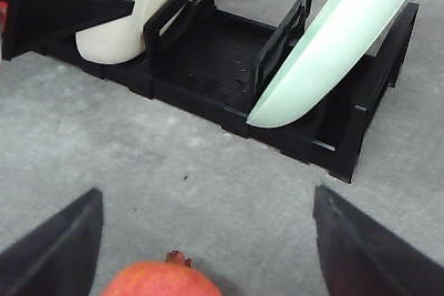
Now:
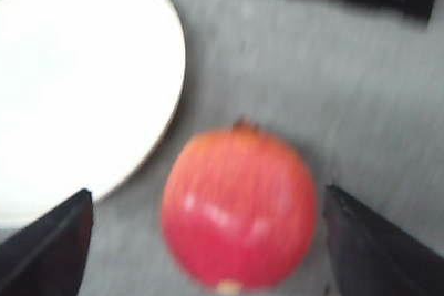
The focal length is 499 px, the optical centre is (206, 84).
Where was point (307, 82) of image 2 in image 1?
[241, 220]
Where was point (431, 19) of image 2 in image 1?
[353, 176]
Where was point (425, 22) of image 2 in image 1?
[348, 179]
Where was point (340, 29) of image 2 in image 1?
[275, 173]
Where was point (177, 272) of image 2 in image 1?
out of view
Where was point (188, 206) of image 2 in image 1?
out of view
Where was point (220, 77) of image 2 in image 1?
[161, 203]
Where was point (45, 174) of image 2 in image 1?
out of view
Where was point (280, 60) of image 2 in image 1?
[219, 195]
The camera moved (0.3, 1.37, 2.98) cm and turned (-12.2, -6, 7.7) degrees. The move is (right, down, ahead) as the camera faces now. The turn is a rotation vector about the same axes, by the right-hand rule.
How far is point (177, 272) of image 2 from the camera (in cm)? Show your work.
Match in image 1: out of view, so can't triangulate
Depth by eye ≈ 28.3 cm
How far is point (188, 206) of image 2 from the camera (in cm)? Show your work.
Match in image 1: out of view, so can't triangulate
Depth by eye ≈ 22.6 cm
